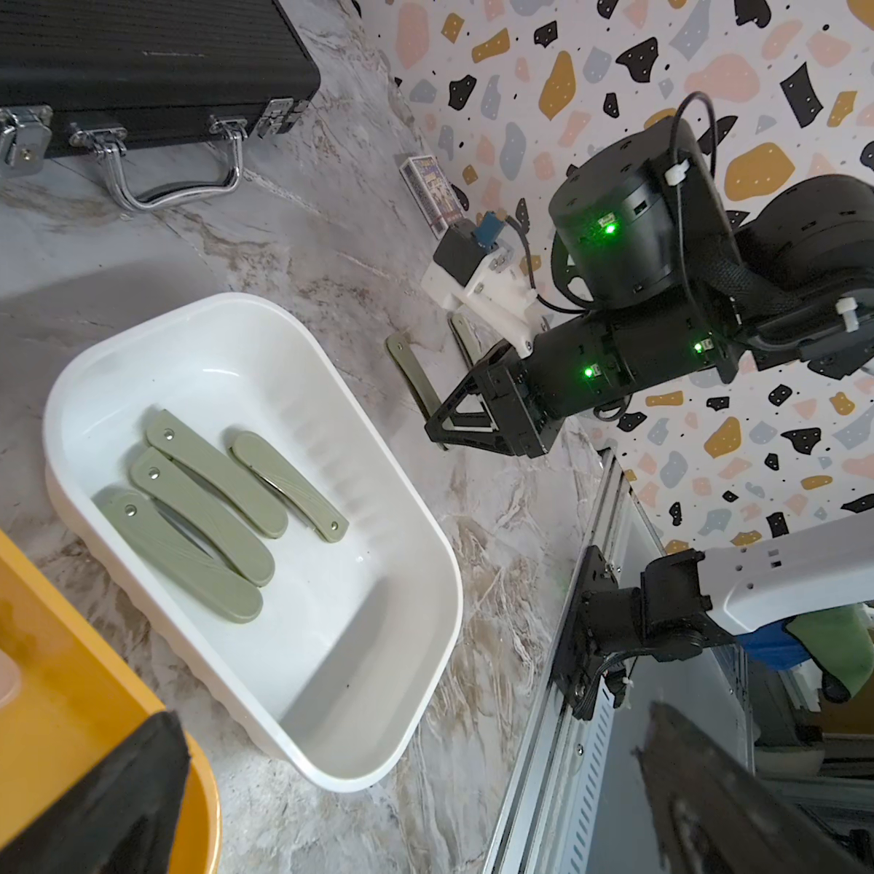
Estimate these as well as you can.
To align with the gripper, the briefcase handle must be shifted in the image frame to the right.
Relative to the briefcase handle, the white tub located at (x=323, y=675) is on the right in the image.
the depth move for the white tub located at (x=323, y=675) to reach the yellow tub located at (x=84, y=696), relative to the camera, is closer
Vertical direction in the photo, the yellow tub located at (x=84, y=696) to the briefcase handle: up.
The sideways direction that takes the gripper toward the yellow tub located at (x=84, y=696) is left.
